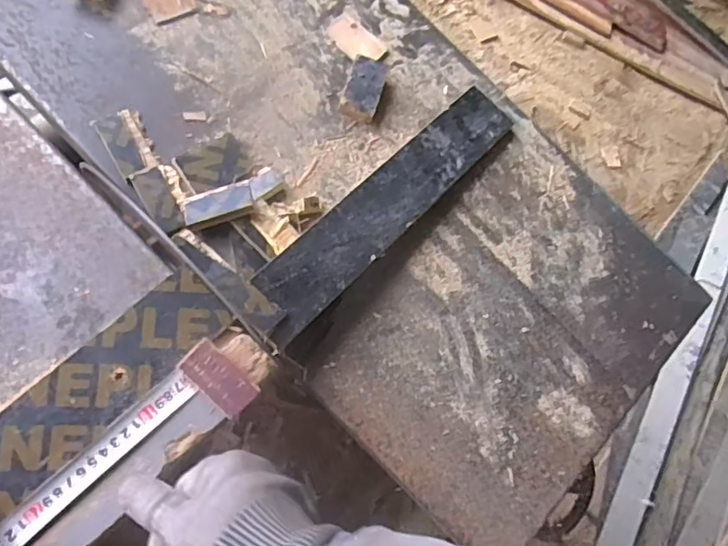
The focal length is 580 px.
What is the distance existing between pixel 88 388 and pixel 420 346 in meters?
0.29

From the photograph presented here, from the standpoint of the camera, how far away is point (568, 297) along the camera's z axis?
2.008 ft

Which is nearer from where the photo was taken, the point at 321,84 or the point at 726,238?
the point at 321,84

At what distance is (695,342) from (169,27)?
1.34 m

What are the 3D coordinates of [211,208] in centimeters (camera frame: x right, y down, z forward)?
(-13.8, -5.8, 53.1)

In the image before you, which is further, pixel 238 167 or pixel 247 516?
pixel 238 167

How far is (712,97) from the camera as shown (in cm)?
170.2

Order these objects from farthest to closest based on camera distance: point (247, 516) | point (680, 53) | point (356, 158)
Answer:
point (680, 53) > point (356, 158) > point (247, 516)

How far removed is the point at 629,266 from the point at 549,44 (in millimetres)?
1174

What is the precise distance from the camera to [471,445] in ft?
1.82

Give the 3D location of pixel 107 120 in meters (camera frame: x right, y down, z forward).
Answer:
(-0.237, -0.140, 0.543)

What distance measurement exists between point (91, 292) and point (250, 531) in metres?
0.29

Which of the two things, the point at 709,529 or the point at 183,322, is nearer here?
the point at 183,322

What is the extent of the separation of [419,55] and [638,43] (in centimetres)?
131.9

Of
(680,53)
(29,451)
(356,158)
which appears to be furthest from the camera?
(680,53)

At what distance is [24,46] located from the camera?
1.848 ft

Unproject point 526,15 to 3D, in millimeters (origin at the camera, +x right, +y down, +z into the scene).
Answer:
(443, -700, 1602)

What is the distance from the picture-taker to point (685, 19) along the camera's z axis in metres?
1.71

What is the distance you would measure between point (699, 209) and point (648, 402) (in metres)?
0.58

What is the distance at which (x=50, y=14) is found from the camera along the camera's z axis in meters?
0.58

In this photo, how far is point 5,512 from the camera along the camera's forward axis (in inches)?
16.60

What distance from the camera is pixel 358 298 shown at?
56.6 centimetres

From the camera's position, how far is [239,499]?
1.138ft
